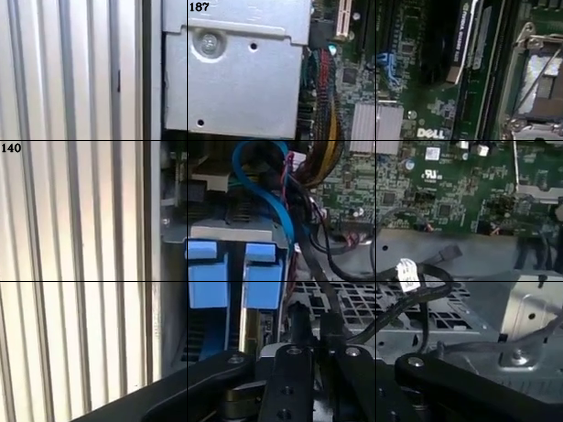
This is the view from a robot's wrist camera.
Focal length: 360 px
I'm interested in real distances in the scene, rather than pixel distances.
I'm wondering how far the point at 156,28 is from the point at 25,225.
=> About 28.3 cm
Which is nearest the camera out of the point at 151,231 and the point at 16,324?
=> The point at 151,231
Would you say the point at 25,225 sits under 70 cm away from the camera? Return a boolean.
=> True
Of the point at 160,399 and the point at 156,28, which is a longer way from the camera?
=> The point at 156,28
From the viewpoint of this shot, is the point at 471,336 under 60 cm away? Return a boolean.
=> True
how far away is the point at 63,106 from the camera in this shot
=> About 32.2 cm
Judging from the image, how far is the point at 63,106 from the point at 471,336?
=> About 40.2 cm
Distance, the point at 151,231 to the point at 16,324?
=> About 29.7 cm
